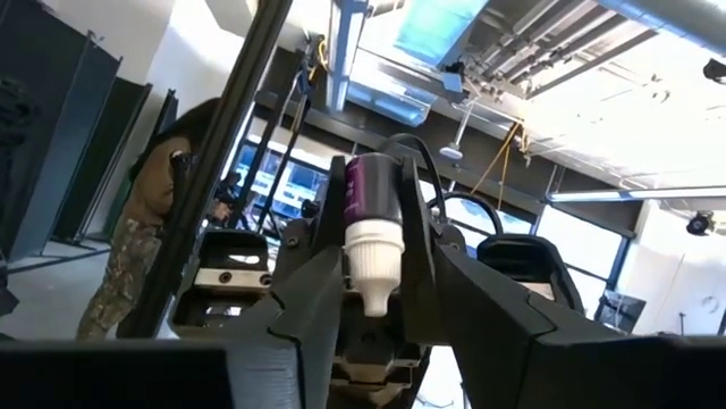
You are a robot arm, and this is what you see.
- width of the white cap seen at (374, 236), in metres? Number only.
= 0.014
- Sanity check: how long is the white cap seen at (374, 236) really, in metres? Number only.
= 0.028
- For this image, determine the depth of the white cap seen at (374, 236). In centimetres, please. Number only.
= 10.8
